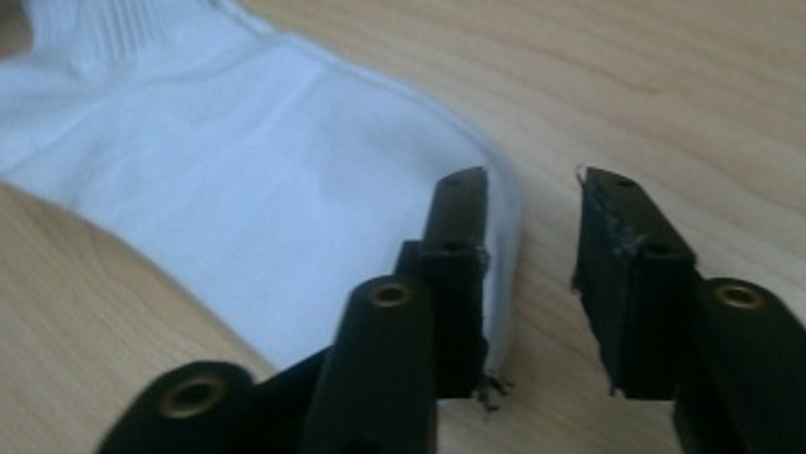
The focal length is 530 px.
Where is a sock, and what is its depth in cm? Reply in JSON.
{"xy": [249, 155], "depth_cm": 17.2}
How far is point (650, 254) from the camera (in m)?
0.073
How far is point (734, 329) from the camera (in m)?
0.064
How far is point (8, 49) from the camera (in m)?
0.211
